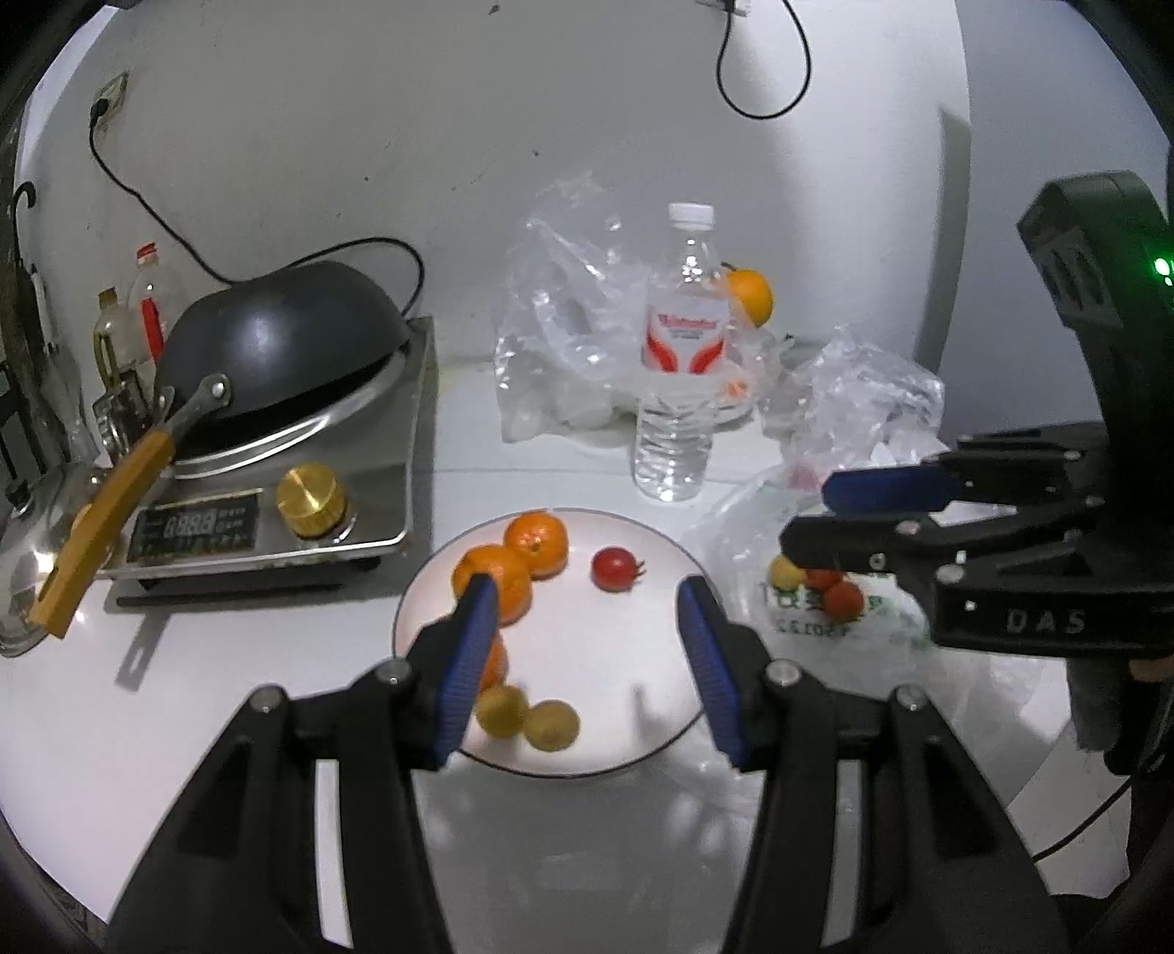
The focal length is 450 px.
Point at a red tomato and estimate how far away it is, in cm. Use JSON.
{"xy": [617, 571], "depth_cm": 26.1}
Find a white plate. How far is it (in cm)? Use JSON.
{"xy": [596, 650], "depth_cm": 23.6}
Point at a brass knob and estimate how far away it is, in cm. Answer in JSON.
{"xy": [312, 498], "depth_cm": 20.9}
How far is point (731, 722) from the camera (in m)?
0.07
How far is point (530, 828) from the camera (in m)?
0.16
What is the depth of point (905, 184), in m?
0.57
